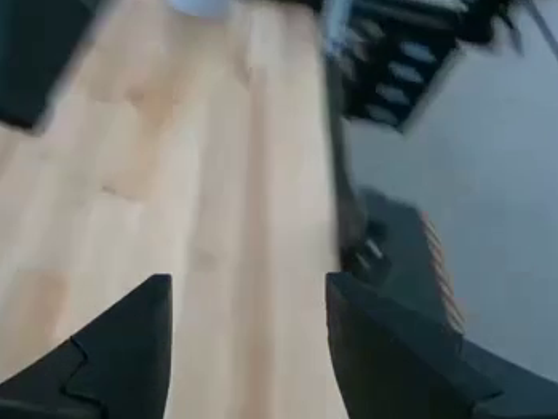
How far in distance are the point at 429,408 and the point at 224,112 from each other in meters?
0.536

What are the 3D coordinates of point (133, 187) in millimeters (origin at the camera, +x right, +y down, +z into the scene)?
(-138, -20, 475)

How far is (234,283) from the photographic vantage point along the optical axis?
44.5cm

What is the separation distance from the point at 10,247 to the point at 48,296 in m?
0.057

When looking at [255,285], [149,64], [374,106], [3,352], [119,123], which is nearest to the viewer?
[3,352]

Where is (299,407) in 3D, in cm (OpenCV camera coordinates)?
(1.4, 14.9, 39.6)

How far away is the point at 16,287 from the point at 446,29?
2.201 feet

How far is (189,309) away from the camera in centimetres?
41.6

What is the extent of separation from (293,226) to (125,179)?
167 millimetres

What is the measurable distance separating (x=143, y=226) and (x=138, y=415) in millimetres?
394

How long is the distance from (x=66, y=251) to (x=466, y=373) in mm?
397

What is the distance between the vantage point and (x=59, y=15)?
109 mm

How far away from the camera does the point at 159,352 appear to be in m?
0.085

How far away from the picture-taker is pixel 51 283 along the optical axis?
0.390m

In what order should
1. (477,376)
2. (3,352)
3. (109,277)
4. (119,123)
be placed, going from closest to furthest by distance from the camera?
(477,376)
(3,352)
(109,277)
(119,123)

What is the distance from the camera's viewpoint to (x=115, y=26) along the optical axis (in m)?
0.622

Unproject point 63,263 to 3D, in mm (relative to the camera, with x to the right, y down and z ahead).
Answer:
(-177, 44, 404)

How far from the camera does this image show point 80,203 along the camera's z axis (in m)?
0.445

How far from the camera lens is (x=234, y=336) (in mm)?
413

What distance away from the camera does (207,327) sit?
16.18 inches

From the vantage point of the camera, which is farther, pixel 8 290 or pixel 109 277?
pixel 109 277

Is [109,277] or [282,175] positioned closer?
[109,277]

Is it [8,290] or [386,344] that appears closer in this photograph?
[386,344]
